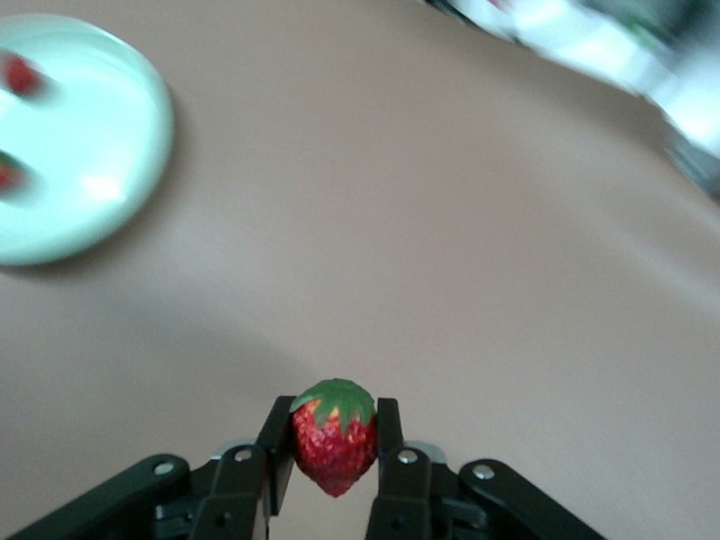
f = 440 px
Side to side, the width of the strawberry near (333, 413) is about 0.026m.
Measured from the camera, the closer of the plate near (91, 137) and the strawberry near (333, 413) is the strawberry.
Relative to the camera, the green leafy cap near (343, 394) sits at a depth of 0.139m.
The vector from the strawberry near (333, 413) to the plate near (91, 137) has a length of 0.327m.
